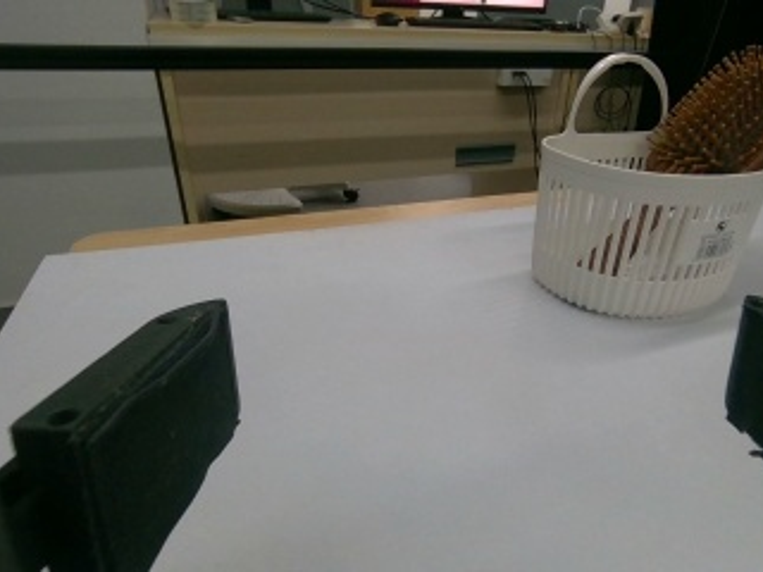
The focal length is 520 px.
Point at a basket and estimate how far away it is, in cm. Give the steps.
Position in the image: (642, 232)
Edge pixels: (544, 153), (748, 239)
Span in pixels = sqrt((748 - 544)^2 + (239 - 153)^2) = 221 px
Physical span ≈ 14.3 cm
Depth = focal length * physical span / span in pixels = 520 * 14.3 / 221 = 33.6 cm
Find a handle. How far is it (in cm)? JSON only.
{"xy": [618, 58], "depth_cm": 36.6}
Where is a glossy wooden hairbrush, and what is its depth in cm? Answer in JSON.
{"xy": [733, 122], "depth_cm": 35.3}
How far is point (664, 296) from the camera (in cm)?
33.2
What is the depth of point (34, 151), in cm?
116.7
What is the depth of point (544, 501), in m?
0.214
